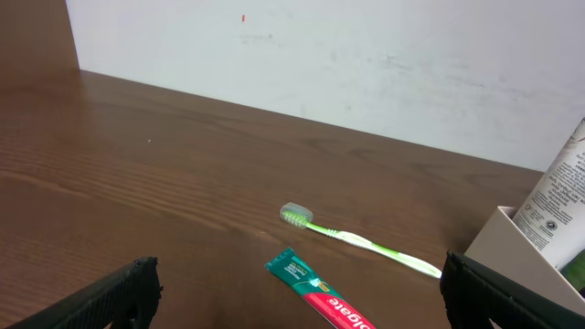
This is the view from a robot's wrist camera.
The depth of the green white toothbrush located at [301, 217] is 35.3 cm.
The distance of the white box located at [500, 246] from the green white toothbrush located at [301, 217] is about 20.2 cm.
